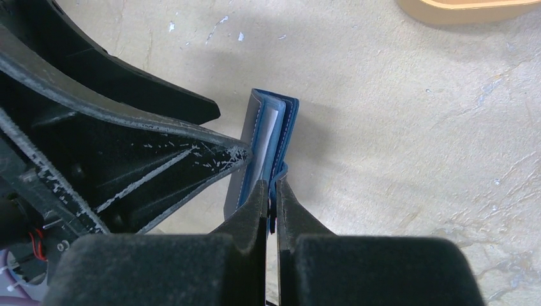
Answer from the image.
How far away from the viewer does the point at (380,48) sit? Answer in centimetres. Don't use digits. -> Twenty centimetres
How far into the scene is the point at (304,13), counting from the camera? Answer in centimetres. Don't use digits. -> Twenty-one centimetres
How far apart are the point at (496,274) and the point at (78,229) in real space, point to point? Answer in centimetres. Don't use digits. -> Twenty-seven centimetres
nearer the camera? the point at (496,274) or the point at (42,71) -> The point at (42,71)
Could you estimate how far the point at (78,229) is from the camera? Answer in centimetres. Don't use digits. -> Eleven centimetres
